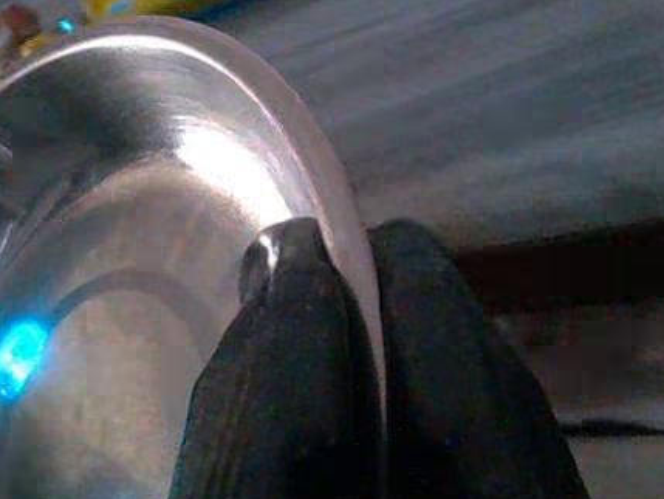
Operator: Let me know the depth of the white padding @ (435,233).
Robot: I don't see the white padding anywhere in the frame.
Operator: What distance separates the plate @ (85,301) from the camera?
Robot: 15.7 cm
Operator: distance between point (37,258) and point (248,197)?
Robot: 7.7 cm
Operator: How far is point (296,127) from where the picture was taken?
Robot: 9.3 cm
